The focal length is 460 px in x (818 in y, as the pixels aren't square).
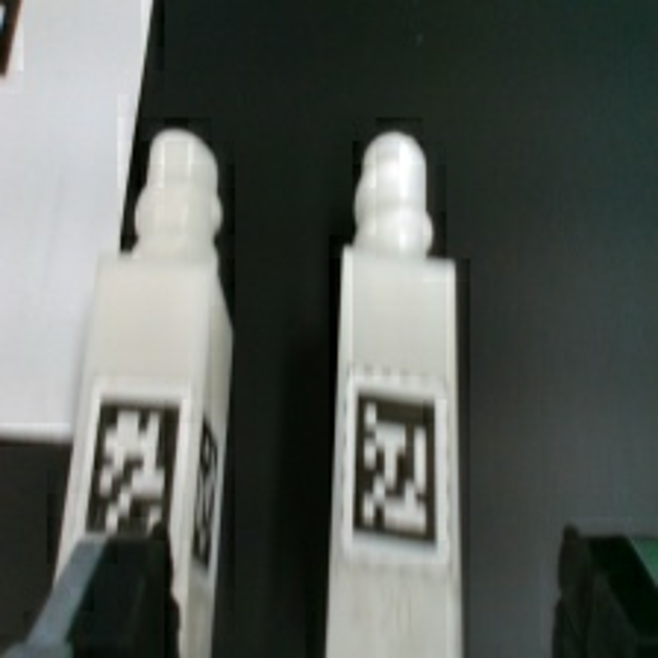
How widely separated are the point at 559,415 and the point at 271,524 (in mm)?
93

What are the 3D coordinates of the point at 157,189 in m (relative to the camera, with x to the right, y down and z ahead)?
(-0.051, -0.022, 0.134)

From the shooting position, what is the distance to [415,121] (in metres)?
0.170

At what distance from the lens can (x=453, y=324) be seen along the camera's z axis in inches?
4.77

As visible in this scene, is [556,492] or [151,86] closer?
[556,492]

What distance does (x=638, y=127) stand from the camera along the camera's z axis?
17.3 centimetres

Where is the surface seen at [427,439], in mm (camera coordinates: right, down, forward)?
(23, 16, 114)

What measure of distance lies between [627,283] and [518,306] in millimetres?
39

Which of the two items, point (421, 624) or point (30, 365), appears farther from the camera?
point (30, 365)

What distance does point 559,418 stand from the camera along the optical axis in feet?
0.487

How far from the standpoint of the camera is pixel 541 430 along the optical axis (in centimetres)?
14.7

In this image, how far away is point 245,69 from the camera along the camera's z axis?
0.173 m

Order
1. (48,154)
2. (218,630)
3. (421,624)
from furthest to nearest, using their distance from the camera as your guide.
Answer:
(48,154), (218,630), (421,624)

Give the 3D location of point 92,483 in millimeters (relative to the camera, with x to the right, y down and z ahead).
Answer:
(-57, 21, 110)

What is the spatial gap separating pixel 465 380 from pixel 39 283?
5.50 inches

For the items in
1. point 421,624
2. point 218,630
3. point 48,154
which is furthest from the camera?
point 48,154

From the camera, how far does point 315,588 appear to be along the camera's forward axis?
135mm

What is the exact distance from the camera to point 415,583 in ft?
0.353

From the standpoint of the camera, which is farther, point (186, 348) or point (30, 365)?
point (30, 365)

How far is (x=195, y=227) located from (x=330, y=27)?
7.5cm

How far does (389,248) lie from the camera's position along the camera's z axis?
13.0 cm
